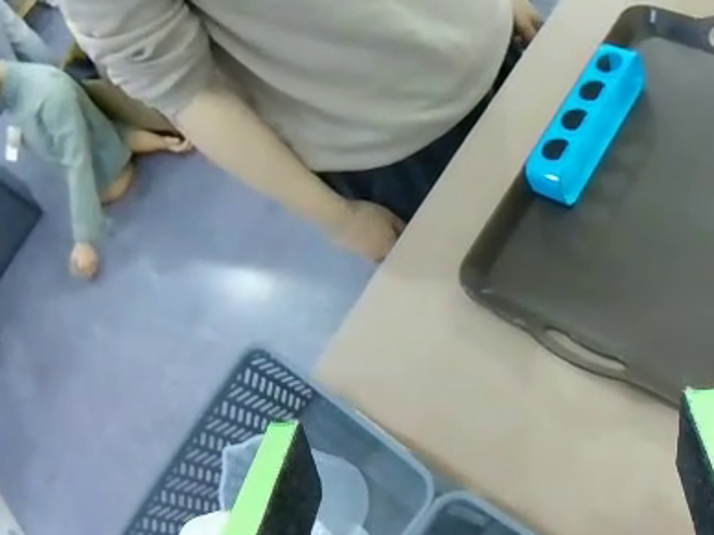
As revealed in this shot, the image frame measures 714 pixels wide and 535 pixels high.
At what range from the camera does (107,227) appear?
7.967 ft

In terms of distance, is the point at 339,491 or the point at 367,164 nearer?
the point at 339,491

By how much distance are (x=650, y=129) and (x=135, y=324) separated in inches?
73.93

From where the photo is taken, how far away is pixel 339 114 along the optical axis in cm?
71.9

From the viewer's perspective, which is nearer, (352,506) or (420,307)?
(352,506)

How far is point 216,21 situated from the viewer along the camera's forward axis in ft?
2.05

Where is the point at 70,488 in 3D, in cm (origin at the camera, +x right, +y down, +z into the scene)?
(-95.7, 72.7, 199.7)

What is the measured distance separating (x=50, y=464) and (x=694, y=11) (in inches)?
88.75

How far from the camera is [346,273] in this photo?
1861 mm

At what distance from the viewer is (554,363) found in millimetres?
587

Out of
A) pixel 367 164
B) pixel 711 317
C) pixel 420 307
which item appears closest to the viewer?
pixel 711 317

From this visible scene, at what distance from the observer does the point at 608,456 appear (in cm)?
53.2

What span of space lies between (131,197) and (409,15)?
1994 millimetres

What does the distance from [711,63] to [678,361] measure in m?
0.33

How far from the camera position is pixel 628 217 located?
60.4 cm

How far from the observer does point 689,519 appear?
48.0cm

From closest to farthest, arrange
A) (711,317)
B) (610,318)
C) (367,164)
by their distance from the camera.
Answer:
(711,317)
(610,318)
(367,164)

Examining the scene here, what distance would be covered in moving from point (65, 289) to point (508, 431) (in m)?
2.21

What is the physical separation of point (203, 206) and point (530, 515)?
1864 mm

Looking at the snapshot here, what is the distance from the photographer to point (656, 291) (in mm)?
564

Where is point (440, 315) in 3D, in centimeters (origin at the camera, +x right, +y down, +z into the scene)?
(8.2, 4.8, 65.7)

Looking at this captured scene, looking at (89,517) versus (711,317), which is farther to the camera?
(89,517)

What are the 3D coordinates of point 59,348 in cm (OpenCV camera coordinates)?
(-109.5, 30.1, 228.5)
